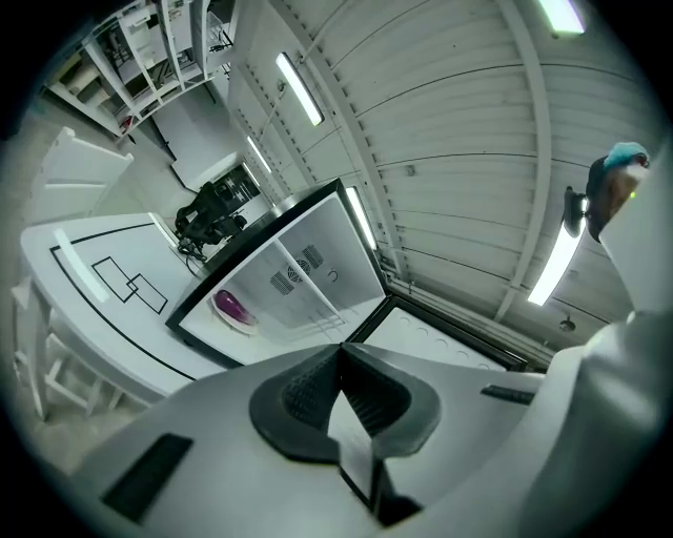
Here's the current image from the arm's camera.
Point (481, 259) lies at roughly 150.0 centimetres from the camera.
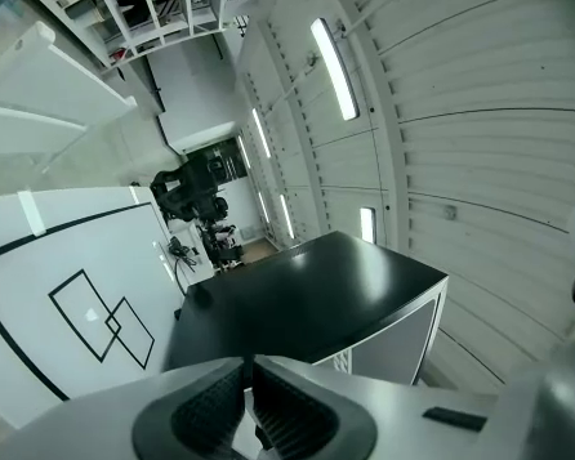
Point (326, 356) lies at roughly 21.1 centimetres from the camera.
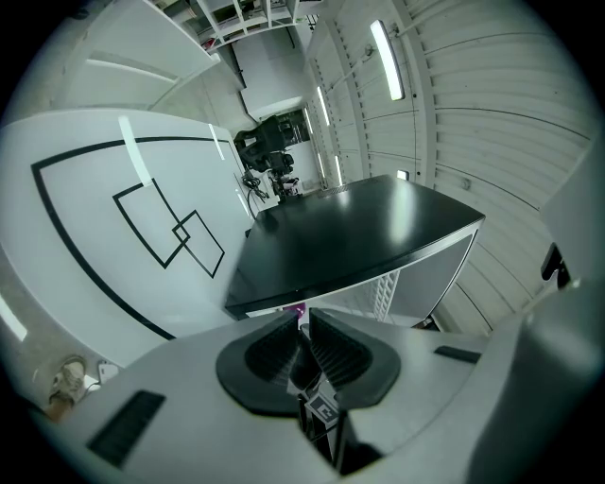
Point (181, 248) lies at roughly 15.2 centimetres from the camera.
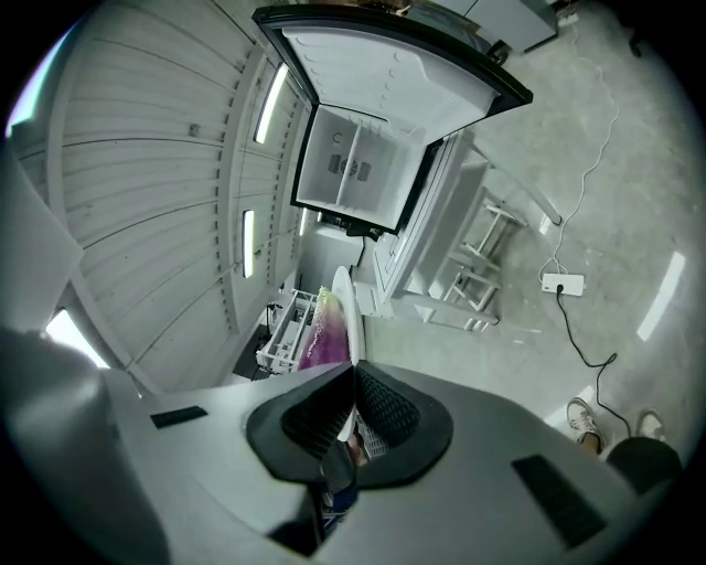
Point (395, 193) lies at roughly 37.8 centimetres from the camera.
